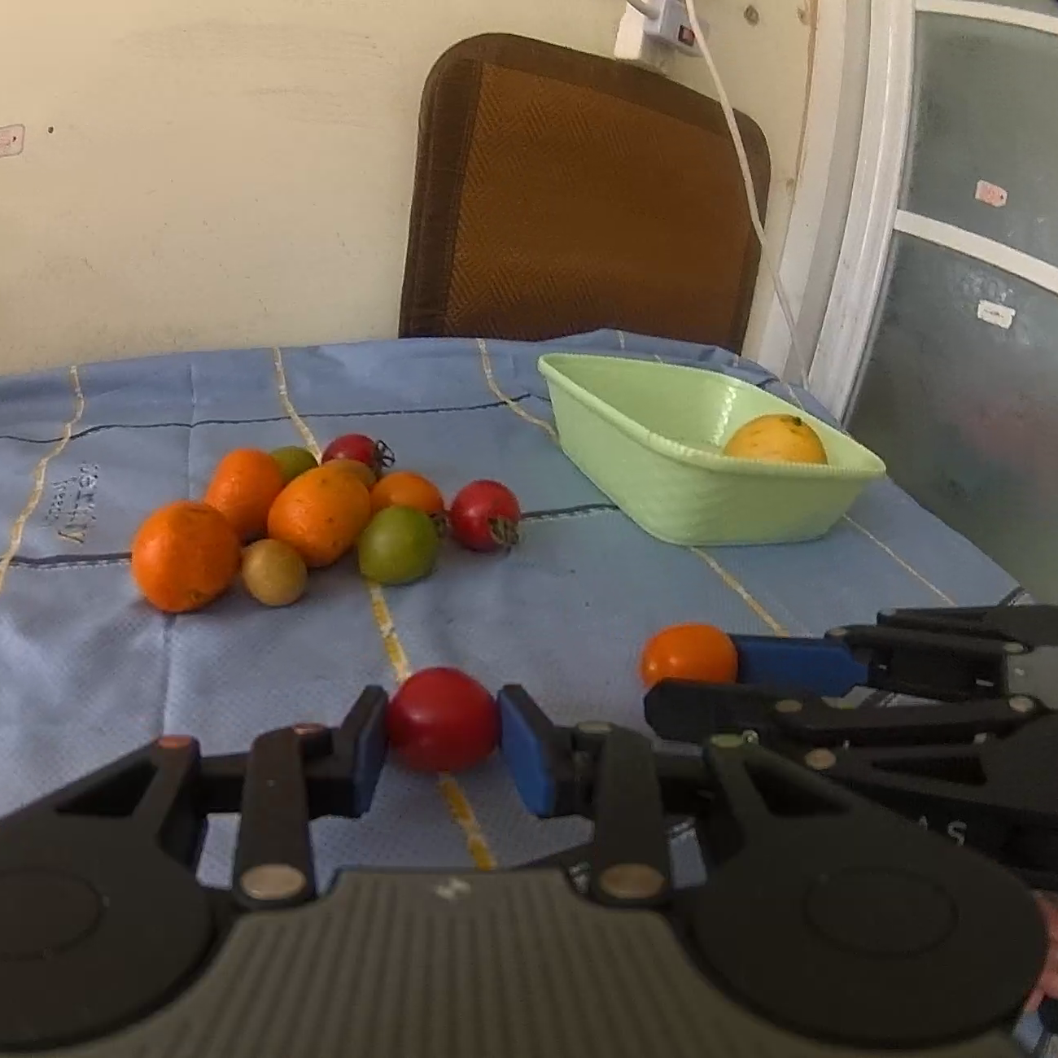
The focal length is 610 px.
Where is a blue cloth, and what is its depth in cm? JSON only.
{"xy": [72, 674], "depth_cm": 16.4}
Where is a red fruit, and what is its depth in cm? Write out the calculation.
Location: (443, 721)
Edge pixels: (442, 667), (442, 771)
Size in the image = 771 - 667 = 104 px
Real size ≈ 2.6 cm
Depth = focal length × real size / size in the image = 610 × 2.6 / 104 = 15.2 cm
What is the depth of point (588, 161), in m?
0.41
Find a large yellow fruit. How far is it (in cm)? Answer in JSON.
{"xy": [783, 439], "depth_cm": 28.1}
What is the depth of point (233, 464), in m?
0.23
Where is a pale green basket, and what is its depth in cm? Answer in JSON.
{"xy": [633, 435], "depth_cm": 25.3}
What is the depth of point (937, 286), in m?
0.40
